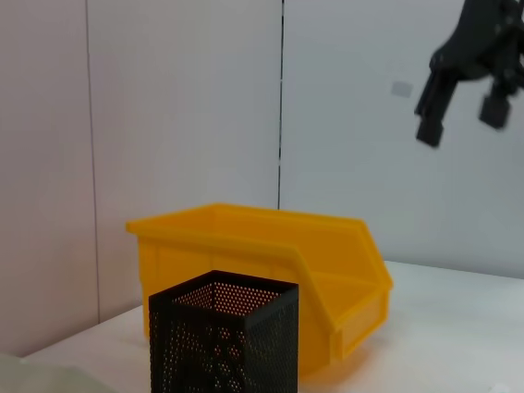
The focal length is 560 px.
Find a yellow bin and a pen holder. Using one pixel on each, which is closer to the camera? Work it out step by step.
Yellow bin: pixel (325, 253), depth ≈ 56.2 cm
Pen holder: pixel (225, 327), depth ≈ 32.1 cm
Comparison: 32.1 < 56.2
Answer: pen holder
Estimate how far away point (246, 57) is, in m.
0.80
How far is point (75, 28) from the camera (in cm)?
53.8
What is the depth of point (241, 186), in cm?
82.9
